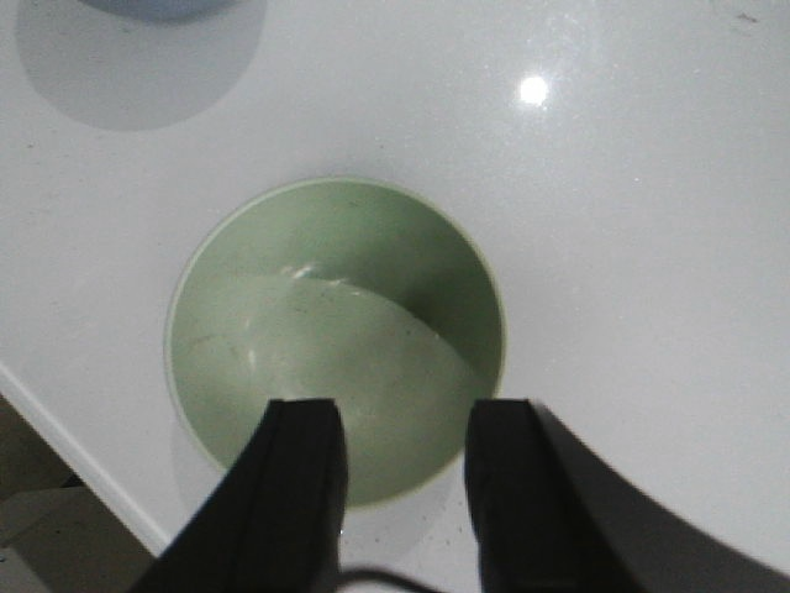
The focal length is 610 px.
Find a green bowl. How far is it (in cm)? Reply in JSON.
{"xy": [336, 289], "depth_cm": 28.2}
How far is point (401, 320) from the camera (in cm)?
28.1
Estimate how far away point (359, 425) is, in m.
0.271
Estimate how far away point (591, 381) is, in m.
0.289
